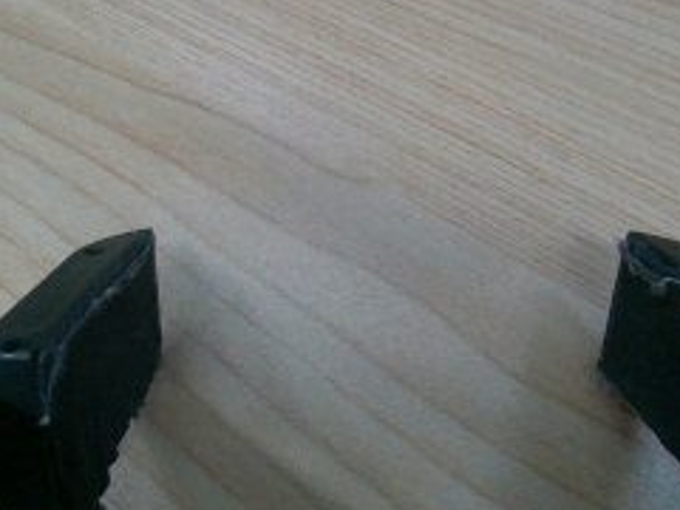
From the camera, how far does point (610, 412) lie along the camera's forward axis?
0.332ft

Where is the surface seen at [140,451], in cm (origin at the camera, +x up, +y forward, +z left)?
(-3.1, 9.7, 3.2)

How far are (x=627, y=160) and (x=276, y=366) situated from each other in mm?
80

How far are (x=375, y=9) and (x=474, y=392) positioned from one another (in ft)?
0.294

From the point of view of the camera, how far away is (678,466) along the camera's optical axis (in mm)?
98

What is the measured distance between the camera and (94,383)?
0.216ft

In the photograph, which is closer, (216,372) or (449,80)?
(216,372)

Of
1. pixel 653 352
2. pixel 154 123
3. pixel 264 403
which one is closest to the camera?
pixel 653 352

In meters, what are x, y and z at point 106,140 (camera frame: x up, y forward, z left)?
(0.023, 0.124, 0.048)

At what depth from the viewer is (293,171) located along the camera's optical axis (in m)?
0.121

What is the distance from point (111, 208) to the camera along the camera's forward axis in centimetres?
11.7

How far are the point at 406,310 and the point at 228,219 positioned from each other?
0.037 meters

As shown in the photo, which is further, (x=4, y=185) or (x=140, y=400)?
(x=4, y=185)

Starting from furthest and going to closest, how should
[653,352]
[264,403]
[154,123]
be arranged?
[154,123]
[264,403]
[653,352]

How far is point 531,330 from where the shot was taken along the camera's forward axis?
0.352ft

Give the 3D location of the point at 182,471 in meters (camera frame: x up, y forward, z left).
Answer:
(-0.034, 0.096, 0.025)

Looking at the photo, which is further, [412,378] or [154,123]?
[154,123]

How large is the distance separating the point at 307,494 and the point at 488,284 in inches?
1.86

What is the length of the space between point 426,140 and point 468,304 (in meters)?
0.036

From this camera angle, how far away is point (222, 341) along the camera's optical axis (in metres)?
0.105

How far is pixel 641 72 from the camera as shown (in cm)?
13.4

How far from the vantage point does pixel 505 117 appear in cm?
12.8

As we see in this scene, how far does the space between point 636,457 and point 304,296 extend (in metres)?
0.059
